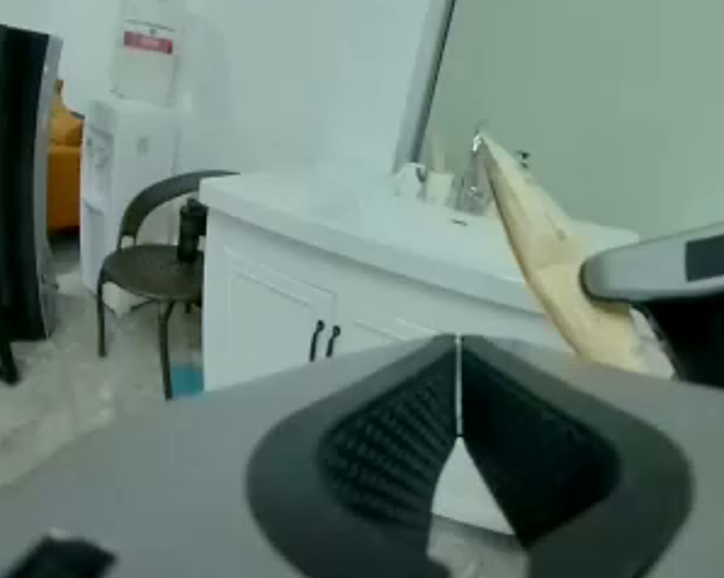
farthest of the spot at (533, 76) and the spot at (146, 253): the spot at (146, 253)
closer to viewer the spot at (142, 40) vs the spot at (496, 76): the spot at (496, 76)
the spot at (438, 25) depth value: 0.954 metres
measured distance the spot at (372, 142) to the spot at (438, 25): 0.453 metres
the spot at (372, 142) observed depth: 1.093 metres
the spot at (618, 13) depth from viewpoint: 0.715 metres
straight-line distance the spot at (142, 40) to the spot at (496, 76): 1.354 metres
